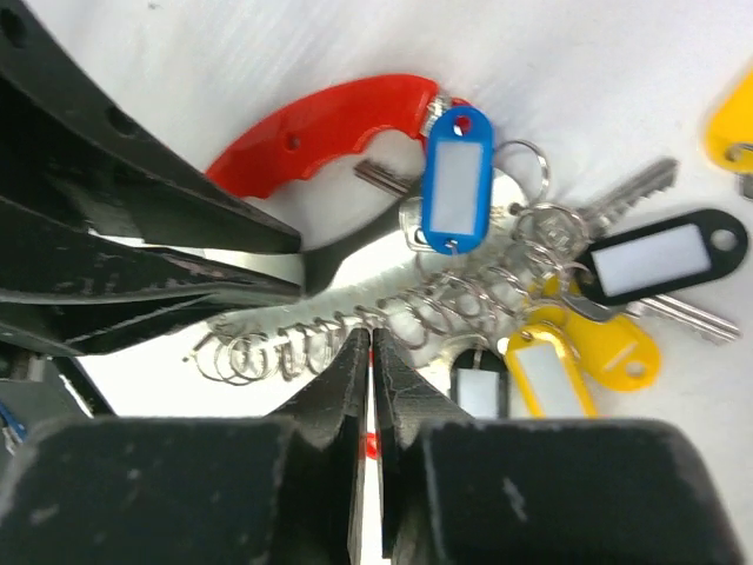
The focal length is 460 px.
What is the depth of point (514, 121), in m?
0.152
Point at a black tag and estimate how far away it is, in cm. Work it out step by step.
Pixel: (688, 250)
Endpoints: (652, 224), (671, 291)
Apparent span = sqrt((671 - 652)^2 + (291 - 224)^2) = 70 px
Physical span: about 2.1 cm
Depth = focal length * physical span / apparent span = 460 * 2.1 / 70 = 13.8 cm
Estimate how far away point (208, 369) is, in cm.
21.9
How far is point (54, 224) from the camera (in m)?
0.103
